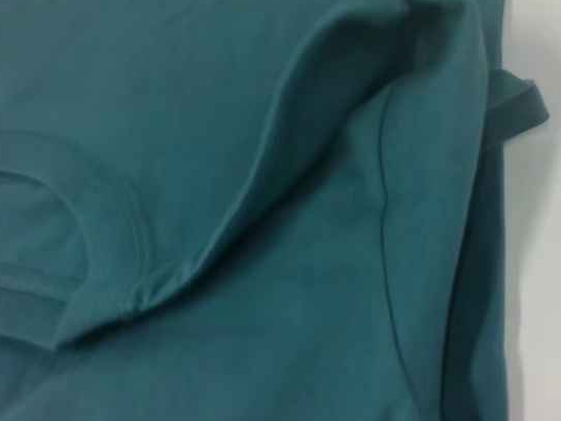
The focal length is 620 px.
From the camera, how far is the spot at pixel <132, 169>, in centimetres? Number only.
29.2
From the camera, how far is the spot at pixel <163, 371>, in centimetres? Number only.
23.2
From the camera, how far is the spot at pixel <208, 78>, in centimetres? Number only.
31.3
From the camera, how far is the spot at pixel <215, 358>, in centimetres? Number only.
23.0
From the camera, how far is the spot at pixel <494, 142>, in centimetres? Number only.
24.9
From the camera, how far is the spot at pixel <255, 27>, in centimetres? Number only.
32.5
